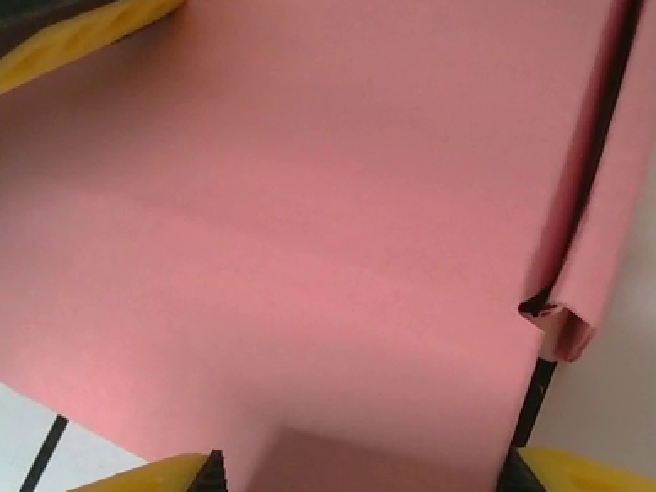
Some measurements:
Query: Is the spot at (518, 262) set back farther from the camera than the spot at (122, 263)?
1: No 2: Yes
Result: 1: No
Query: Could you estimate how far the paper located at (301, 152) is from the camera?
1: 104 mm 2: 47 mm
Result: 1: 104 mm
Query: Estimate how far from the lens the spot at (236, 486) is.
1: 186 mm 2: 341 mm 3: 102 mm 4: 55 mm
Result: 3: 102 mm
